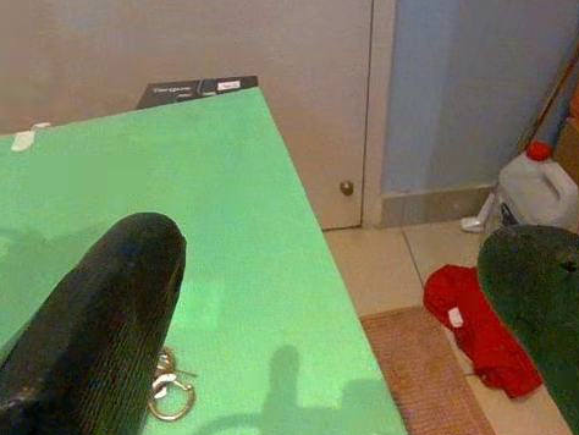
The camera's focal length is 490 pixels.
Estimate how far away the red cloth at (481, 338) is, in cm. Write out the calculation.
Physical span ≈ 26.1 cm
Opposite edges: (439, 270), (516, 396)
Apparent span = √((516 - 439)² + (396 - 270)²) = 148 px
Depth = focal length · physical span / apparent span = 490 · 26.1 / 148 = 86.4 cm
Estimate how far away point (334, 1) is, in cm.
81.2
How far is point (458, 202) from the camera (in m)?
1.08
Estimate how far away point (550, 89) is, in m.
0.93
